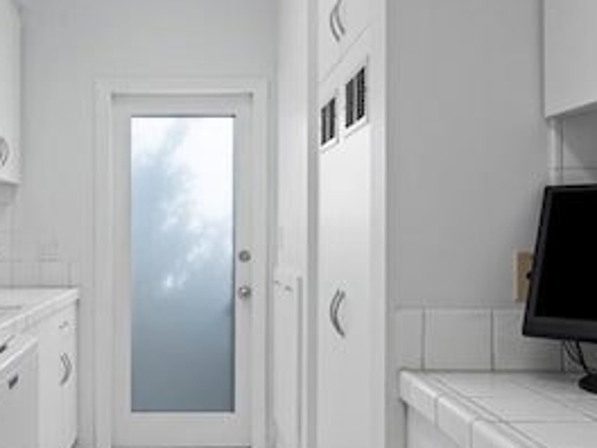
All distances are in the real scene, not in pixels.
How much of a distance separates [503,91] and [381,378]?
70 centimetres

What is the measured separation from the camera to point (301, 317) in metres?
2.59

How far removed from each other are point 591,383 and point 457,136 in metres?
0.56

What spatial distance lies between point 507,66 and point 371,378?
78 centimetres

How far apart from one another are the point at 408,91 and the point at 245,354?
7.71 feet

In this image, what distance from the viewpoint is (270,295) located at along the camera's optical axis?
345cm

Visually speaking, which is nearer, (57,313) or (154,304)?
(57,313)

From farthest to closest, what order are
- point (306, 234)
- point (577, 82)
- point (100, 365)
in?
point (100, 365), point (306, 234), point (577, 82)

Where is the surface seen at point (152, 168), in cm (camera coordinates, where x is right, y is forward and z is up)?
(-83, 350, 31)

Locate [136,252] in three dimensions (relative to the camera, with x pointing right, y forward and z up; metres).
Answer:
(-0.92, 3.49, -0.16)

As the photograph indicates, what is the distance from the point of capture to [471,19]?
1508 millimetres

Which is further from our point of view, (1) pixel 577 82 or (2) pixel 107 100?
(2) pixel 107 100

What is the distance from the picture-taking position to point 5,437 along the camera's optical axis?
141 centimetres

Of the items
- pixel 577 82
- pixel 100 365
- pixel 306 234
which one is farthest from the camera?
pixel 100 365

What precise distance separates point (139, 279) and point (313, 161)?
145 cm

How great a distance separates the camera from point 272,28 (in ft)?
11.5

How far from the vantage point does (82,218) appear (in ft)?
10.9

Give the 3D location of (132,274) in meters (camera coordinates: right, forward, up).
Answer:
(-0.94, 3.47, -0.28)

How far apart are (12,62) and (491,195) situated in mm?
2541

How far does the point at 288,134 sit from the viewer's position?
3055 mm

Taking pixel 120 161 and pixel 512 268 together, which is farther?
pixel 120 161

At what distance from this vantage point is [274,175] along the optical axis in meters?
3.44

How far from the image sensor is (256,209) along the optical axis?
137 inches
